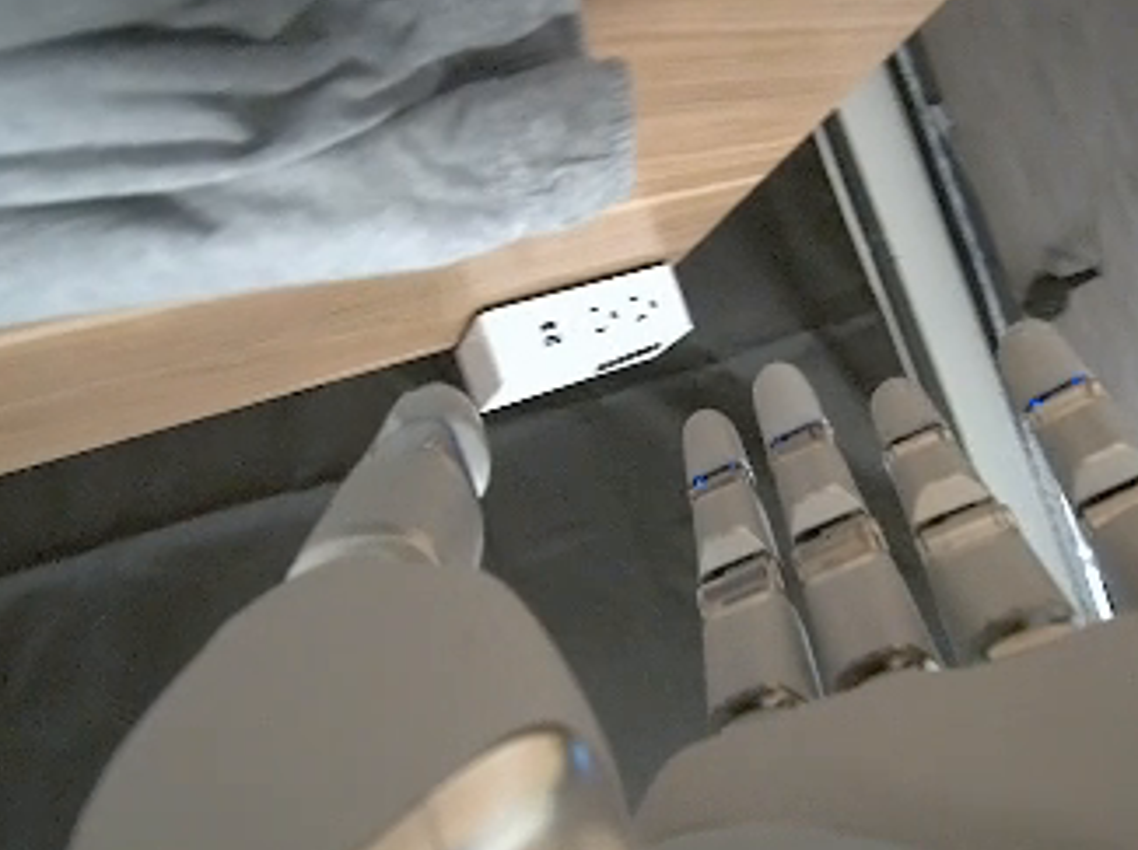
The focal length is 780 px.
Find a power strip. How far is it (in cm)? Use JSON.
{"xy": [544, 341], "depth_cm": 47.0}
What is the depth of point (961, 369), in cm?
153.3
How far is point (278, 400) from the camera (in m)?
0.461
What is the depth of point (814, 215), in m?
0.622
